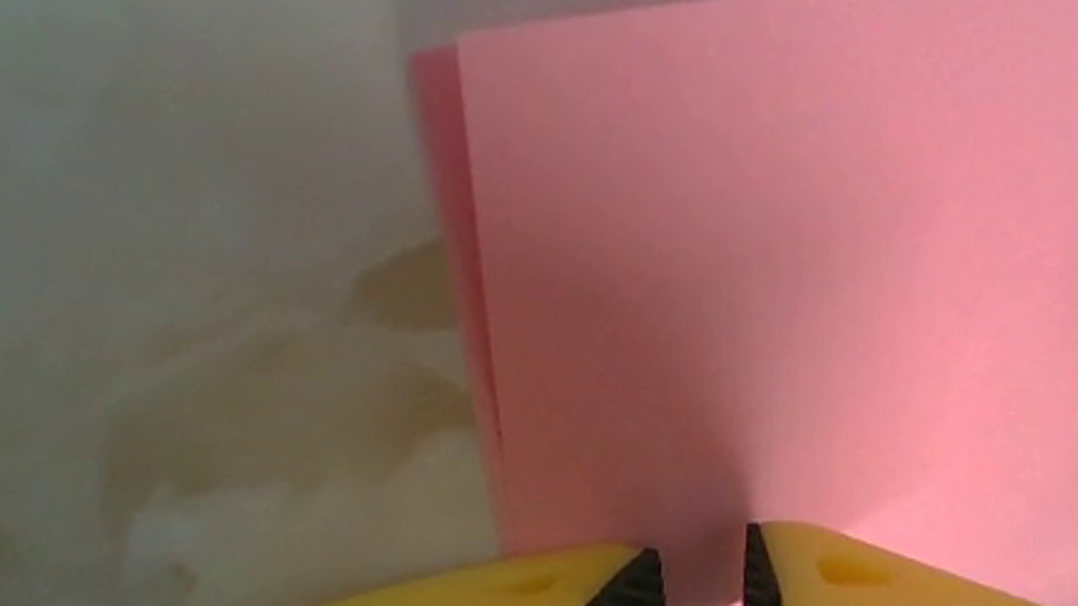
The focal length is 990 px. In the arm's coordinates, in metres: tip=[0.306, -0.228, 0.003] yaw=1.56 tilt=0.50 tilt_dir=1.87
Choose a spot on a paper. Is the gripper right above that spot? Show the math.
Paper: at (912, 263)
Where the gripper would land: (678, 566)
Error right in the image: about 0.018 m
Error up in the image: about 0.030 m
Image right, in the arm's axes = (cos(yaw), sin(yaw)) = (cos(1.56), sin(1.56)) = (0.011, 1.000)
Image up, in the arm's axes = (-sin(yaw), cos(yaw)) = (-1.000, 0.011)
Move = error right * image right + error up * image up = 0.018 * (0.011, 1.000) + 0.030 * (-1.000, 0.011) = (-0.030, 0.018) m
Target = tip + move = (0.306, -0.228) + (-0.030, 0.018) = (0.276, -0.210) m
Distance to move = sqrt((-0.030)^2 + 0.018^2) = 0.035 m
Lined up (within 0.02 m)? 0.035 >= 0.02, so no
